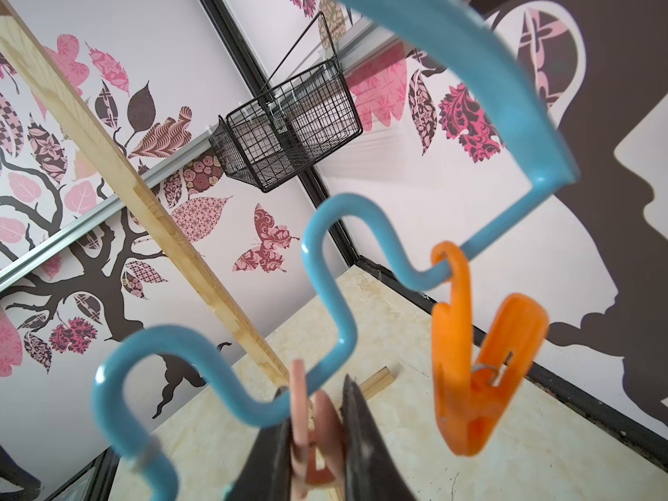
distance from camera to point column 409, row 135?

approximately 367 mm

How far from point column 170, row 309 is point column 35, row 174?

approximately 367 mm

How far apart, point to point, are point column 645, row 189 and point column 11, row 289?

approximately 941 mm

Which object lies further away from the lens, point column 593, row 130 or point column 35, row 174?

point column 35, row 174

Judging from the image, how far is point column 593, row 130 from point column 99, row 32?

approximately 764 mm

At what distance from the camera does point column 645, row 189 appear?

approximately 209 mm

